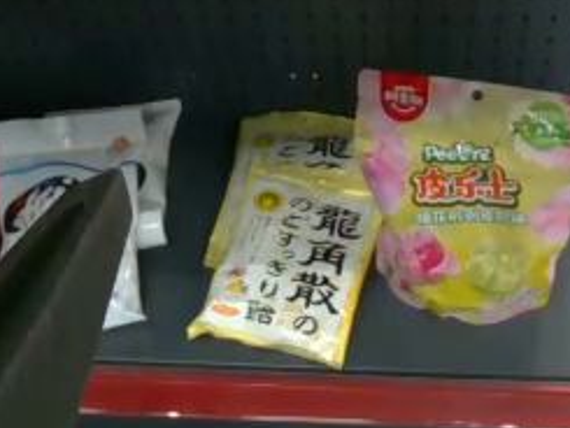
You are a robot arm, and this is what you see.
How far back from the lens is the spot at column 506, row 50? Don't use digits.
Answer: Twenty-eight inches.
Now determine: the spot at column 52, row 3 or the spot at column 424, row 394, which is farther from the camera?
Answer: The spot at column 52, row 3.
the spot at column 564, row 368 or the spot at column 40, row 26 nearer to camera
Answer: The spot at column 564, row 368.
Compute the depth of the snack bags at column 305, row 247 in camera coordinates. Don't use digits.
Answer: Twenty-six inches.
What is the distance between the camera and the spot at column 166, row 219? Don't use digits.
Answer: Twenty-nine inches.
I want to know how far the snack bags at column 305, row 247 is from the spot at column 40, row 26. Don't use digits.
Answer: Thirteen inches.
Estimate the camera's range to the spot at column 122, row 340. Don't use digits.
Answer: Twenty-six inches.
